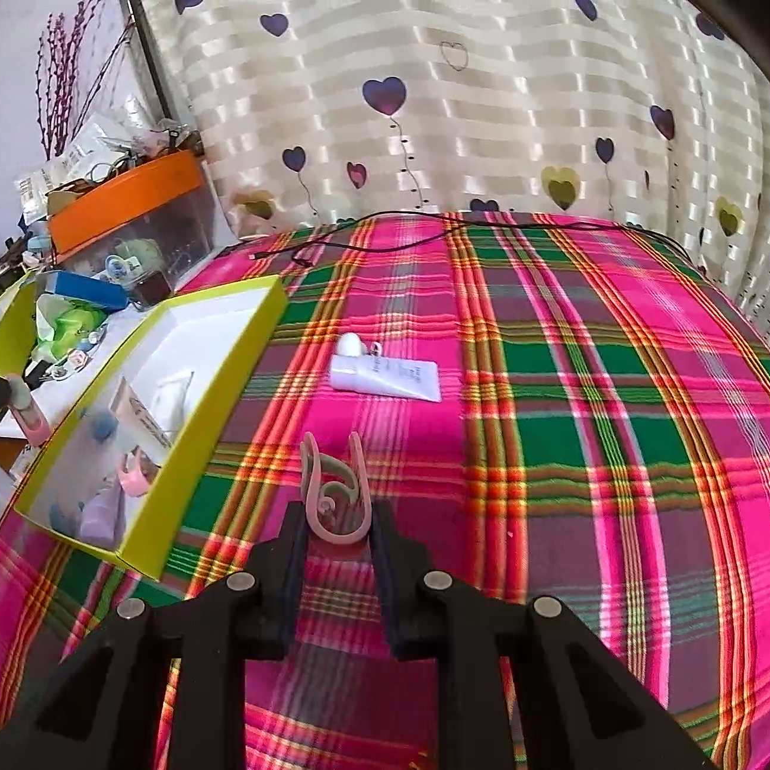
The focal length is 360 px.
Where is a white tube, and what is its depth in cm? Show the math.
Location: (373, 375)
Edge pixels: (330, 369), (439, 382)
Apparent size = √((439 − 330)² + (382 − 369)²) = 110 px
True size ≈ 6.9 cm
Depth = focal length × true size / apparent size = 360 × 6.9 / 110 = 22.6 cm
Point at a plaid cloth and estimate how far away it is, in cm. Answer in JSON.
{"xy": [613, 453], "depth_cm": 15.7}
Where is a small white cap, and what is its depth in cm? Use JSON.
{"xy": [343, 375], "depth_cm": 22.1}
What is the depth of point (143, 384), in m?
0.311
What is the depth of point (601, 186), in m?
0.378
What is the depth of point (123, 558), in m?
0.147
